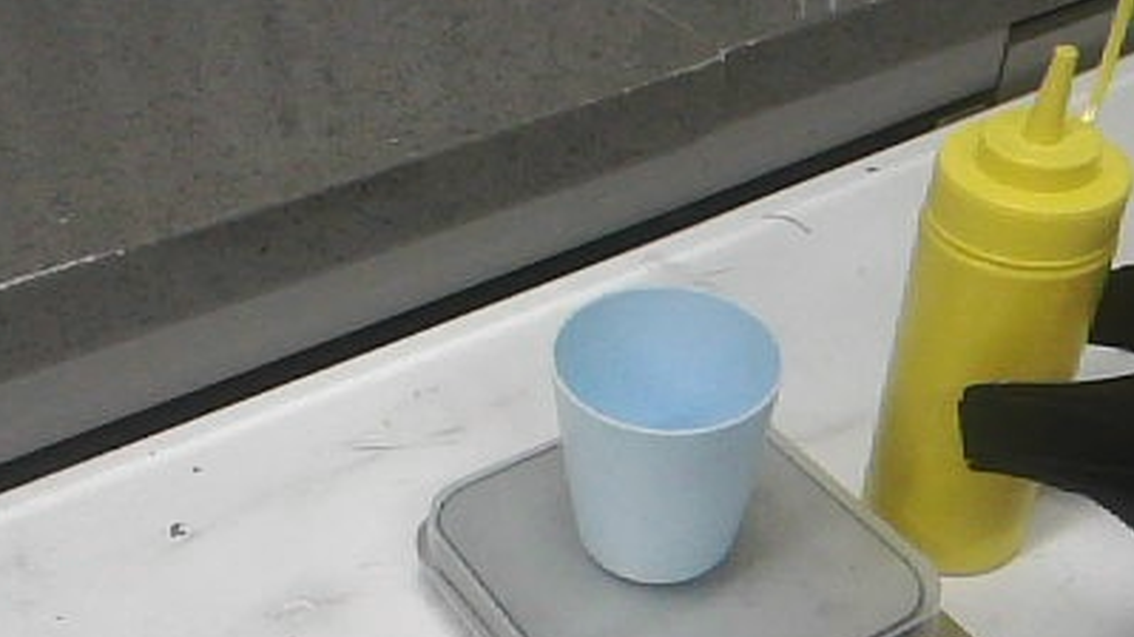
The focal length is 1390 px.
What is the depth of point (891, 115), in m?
0.772
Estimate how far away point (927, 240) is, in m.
0.457
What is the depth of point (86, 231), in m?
0.545
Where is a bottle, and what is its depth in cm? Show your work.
Location: (1027, 186)
Endpoints: (926, 208), (1109, 259)
Size in the image = sqrt((1109 - 926)^2 + (259 - 208)^2) = 190 px
Actual size: about 5.9 cm
Depth = focal length * actual size / size in the image = 1390 * 5.9 / 190 = 43.2 cm
